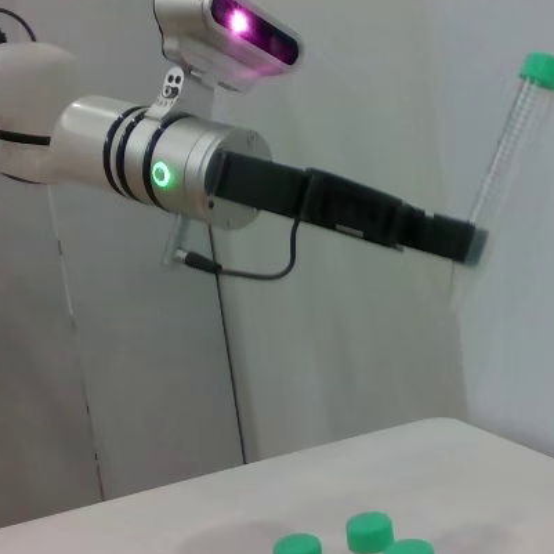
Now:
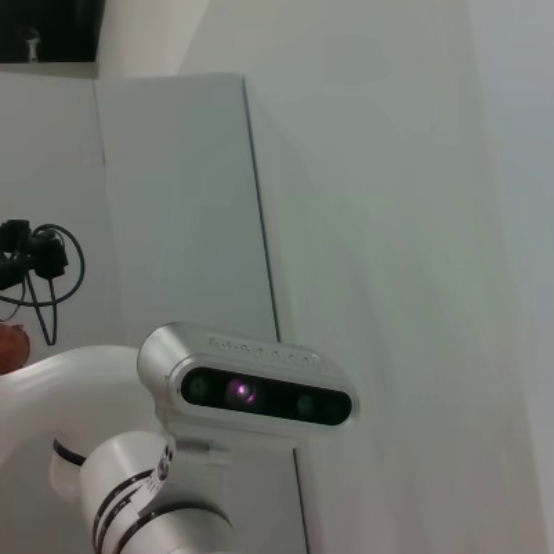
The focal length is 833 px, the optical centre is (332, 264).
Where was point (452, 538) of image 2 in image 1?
[371, 349]
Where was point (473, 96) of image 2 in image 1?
out of view
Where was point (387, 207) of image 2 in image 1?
[315, 33]
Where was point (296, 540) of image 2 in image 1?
[222, 366]
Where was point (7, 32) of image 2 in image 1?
out of view
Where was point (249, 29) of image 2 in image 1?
out of view
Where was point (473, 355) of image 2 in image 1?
[396, 177]
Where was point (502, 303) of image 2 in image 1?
[426, 124]
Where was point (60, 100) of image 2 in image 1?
out of view
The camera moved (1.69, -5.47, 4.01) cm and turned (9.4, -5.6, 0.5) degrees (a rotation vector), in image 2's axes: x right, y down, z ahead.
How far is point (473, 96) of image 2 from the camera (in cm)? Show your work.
In image 1: out of view, so can't triangulate
Depth ≈ 108.8 cm
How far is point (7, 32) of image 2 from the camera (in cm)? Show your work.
In image 1: out of view, so can't triangulate
Depth ≈ 346.8 cm
